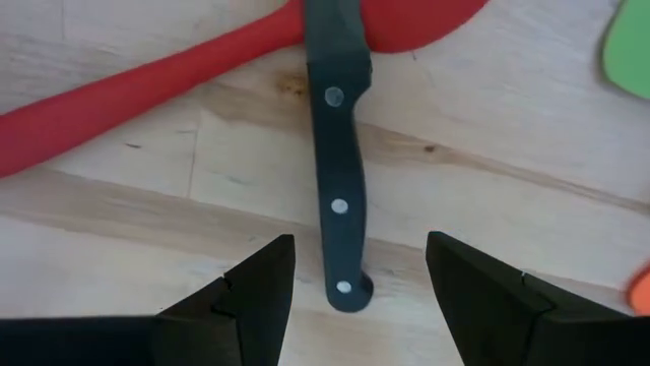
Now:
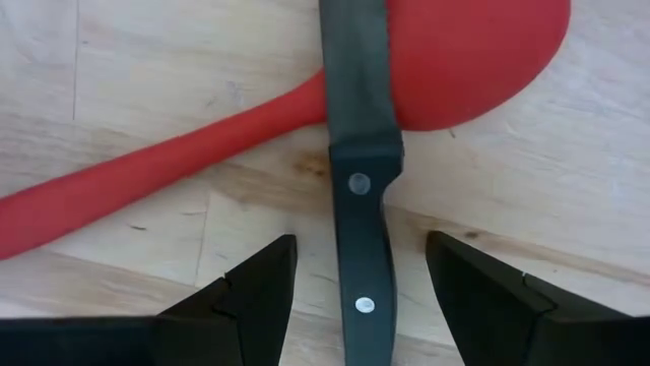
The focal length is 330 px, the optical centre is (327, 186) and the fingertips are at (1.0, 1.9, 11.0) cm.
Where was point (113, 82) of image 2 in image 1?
[101, 3]
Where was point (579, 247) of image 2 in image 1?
[516, 158]
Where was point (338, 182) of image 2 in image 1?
[315, 96]
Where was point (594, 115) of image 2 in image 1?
[533, 40]
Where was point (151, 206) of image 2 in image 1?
[146, 125]
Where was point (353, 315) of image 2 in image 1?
[331, 223]
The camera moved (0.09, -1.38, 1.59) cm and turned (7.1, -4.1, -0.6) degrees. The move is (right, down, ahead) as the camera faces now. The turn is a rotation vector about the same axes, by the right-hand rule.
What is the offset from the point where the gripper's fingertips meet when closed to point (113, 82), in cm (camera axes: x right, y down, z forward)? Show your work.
Match in image 1: (101, 3)
Lens distortion: small
Corrected for the turn = (101, 3) rotated by (-7.1, 4.1, 0.6) degrees = (147, 58)
Parallax in x = 147 − 113 = 34 px
Pixels from centre = 147 − 327 = -180 px
Depth = (focal length × move right − pixels from centre × move ahead) / parallax = (330 × 0.09 − (-180) × 1.59) / 34 = (29.7 − (-286.2)) / 34 = 315.9 / 34 = 9.3 cm
Right of the camera = (x − centre x) × depth / focal length = (113 − 327) × 9.3 / 330 = -6.0 cm
Down from the camera = (y − centre y) × depth / focal length = (82 − 186) × 9.3 / 330 = -2.9 cm
From the fingertips = (right, down, depth) − fingertips = (-6.0, -2.9, 9.3) − (1.0, 1.9, 11.0) = (-7.0, -4.8, -1.7) cm
Is that point where the fingertips would close? no
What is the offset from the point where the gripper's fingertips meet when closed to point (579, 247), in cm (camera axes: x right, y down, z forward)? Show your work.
Match in image 1: (516, 158)
Lens distortion: small
Corrected for the turn = (516, 158) rotated by (-7.1, 4.1, 0.6) degrees = (548, 201)
Parallax in y = 201 − 247 = -46 px
Pixels from centre = 201 − 186 = 15 px
Depth = (focal length × move down − pixels from centre × move ahead) / parallax = (330 × (-1.38) − 15 × 1.59) / (-46) = (-455.4 − 23.85) / (-46) = -479.25 / (-46) = 10.4 cm
Right of the camera ≈ 8.1 cm
Down from the camera ≈ 2.0 cm
From the fingertips = (right, down, depth) − fingertips = (8.1, 2.0, 10.4) − (1.0, 1.9, 11.0) = (7.1, 0.1, -0.6) cm
Is that point where the fingertips would close? no
